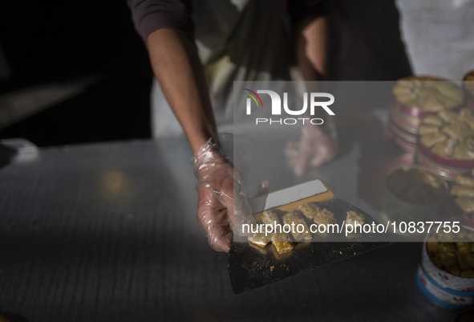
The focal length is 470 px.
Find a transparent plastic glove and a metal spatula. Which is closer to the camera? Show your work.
Transparent plastic glove: at (220, 197), depth ≈ 69.2 cm
Metal spatula: at (304, 254), depth ≈ 62.6 cm
Compare the depths: 62.6 < 69.2
Closer: metal spatula
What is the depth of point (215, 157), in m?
0.716
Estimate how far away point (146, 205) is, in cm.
83.2
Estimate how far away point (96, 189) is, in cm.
87.0
